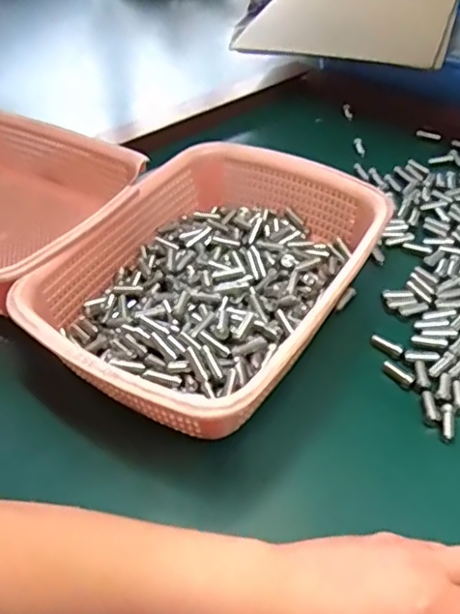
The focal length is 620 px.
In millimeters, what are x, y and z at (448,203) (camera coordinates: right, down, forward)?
(224, -107, 639)

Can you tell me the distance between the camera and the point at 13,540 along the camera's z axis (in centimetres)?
32.0

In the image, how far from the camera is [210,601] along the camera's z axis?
313mm

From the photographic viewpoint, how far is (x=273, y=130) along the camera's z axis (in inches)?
30.27

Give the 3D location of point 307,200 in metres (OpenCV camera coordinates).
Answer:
(0.074, -0.102, 0.587)

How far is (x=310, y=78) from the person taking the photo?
0.813 meters

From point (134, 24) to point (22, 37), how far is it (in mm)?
223

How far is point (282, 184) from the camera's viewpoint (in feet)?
1.942

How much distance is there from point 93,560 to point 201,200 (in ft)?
1.267

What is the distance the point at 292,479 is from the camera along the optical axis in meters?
0.450

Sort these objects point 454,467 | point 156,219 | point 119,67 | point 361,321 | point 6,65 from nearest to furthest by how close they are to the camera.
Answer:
point 454,467
point 361,321
point 156,219
point 6,65
point 119,67

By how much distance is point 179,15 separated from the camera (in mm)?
1230

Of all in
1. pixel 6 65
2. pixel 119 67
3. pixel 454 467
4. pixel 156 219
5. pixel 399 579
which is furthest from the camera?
pixel 119 67

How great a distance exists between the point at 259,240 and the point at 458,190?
0.768 feet

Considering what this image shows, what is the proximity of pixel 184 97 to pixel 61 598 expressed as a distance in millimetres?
1238

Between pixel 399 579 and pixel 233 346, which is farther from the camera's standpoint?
pixel 233 346

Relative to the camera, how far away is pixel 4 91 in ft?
3.770

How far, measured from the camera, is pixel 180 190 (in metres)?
0.597

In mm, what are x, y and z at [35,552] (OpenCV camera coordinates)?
(-100, 125, 317)

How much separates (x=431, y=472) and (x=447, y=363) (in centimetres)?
9.1

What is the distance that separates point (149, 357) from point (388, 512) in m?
0.200

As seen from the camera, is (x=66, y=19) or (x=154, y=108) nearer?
(x=66, y=19)

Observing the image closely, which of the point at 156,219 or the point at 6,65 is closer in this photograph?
the point at 156,219
